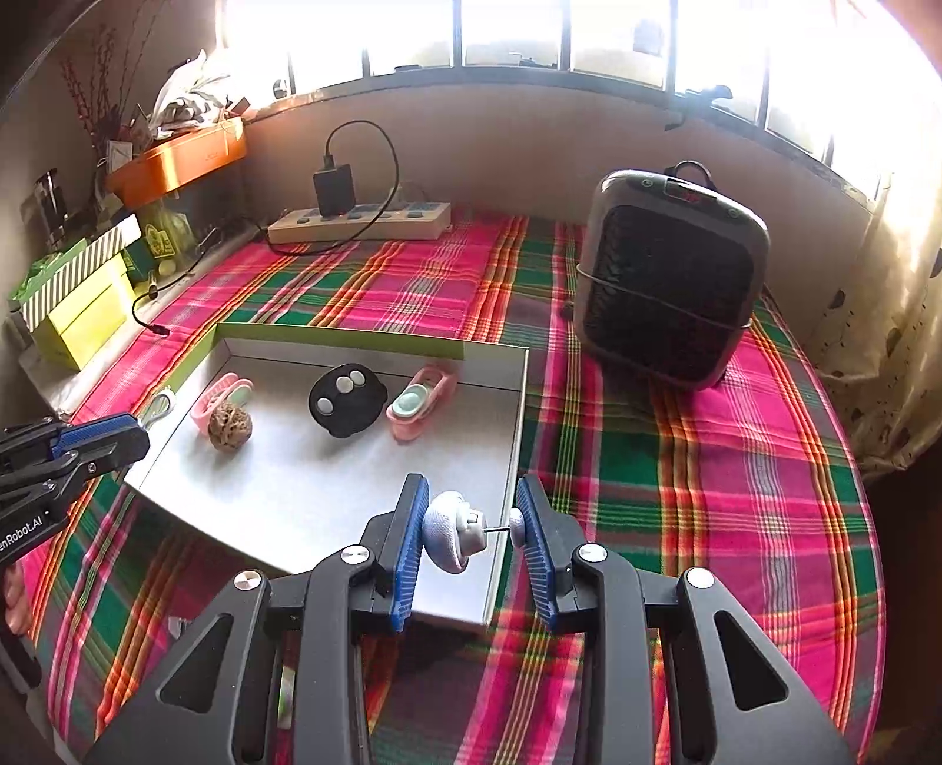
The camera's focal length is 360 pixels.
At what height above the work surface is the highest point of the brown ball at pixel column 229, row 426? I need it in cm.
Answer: 2.9 centimeters
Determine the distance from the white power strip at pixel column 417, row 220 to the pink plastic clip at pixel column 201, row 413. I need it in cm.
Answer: 31.3 centimeters
